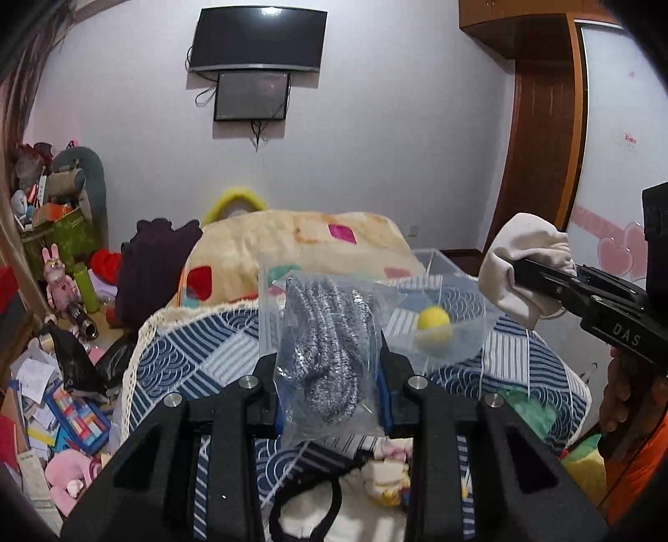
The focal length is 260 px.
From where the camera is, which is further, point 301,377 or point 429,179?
point 429,179

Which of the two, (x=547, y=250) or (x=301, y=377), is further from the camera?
(x=547, y=250)

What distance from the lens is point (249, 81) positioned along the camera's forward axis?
103.2 cm

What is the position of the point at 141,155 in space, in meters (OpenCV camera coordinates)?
(-1.122, -0.661, 1.065)

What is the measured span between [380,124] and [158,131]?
53.94 inches

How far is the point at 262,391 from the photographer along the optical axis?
73 mm

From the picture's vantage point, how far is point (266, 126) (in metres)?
1.26

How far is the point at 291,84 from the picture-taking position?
3.836 feet

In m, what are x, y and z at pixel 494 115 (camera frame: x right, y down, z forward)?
(1.407, -1.352, 1.624)

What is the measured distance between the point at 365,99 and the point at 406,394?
1.68 m

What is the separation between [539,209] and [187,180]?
2.51 meters

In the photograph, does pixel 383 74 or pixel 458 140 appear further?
pixel 458 140

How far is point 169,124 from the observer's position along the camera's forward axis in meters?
1.05

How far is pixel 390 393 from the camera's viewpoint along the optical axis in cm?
7.6

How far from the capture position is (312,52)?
1.04 meters

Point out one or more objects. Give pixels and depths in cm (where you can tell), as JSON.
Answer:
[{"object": "white cloth", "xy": [304, 517]}, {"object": "clear plastic bin", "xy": [455, 292]}, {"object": "blanket-covered bed", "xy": [300, 242], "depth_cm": 72.1}, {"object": "yellow ball", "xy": [434, 321]}]

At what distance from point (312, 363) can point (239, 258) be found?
602 millimetres

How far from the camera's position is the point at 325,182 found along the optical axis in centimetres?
154.3
